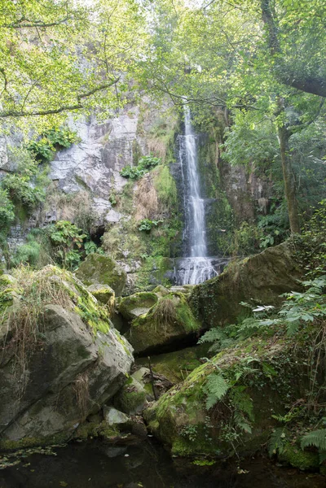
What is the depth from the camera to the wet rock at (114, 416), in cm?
432.4
